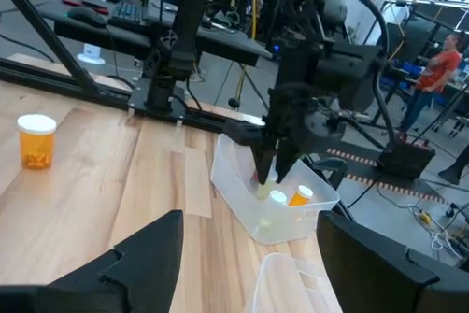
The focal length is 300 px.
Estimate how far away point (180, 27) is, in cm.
57.7
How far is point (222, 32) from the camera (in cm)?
122.0
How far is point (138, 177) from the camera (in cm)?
48.3
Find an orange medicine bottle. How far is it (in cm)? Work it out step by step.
Position in the image: (37, 125)
Edge pixels: (36, 114), (36, 168)
Size in pixels = 168 − 114 = 54 px
Actual size ≈ 7.4 cm
Depth = focal length × actual size ÷ size in pixels = 300 × 7.4 ÷ 54 = 41.1 cm
